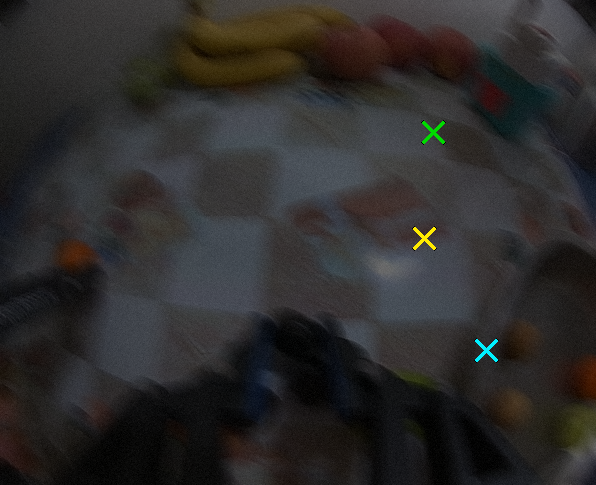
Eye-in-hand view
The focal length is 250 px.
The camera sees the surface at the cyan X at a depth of 3.4 inches.
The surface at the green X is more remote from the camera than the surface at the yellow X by 1.5 inches.
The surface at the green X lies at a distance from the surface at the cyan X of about 7.1 inches.
